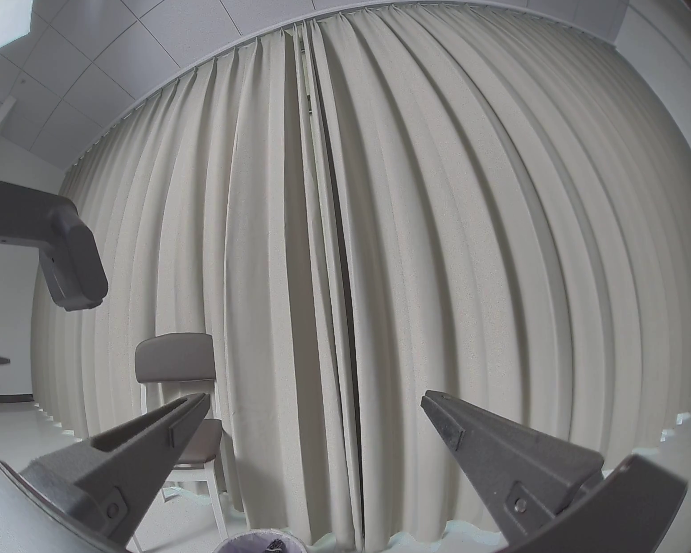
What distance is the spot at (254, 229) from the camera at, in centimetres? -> Somewhere near 79.4 cm.
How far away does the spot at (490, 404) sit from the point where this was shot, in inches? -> 22.1 in.
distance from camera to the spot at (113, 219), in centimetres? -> 94.4 cm, roughly.
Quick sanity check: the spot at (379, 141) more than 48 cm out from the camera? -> Yes
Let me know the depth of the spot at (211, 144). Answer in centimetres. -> I'd estimate 95.1 cm.
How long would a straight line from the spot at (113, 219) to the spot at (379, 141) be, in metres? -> Looks like 1.523 m.
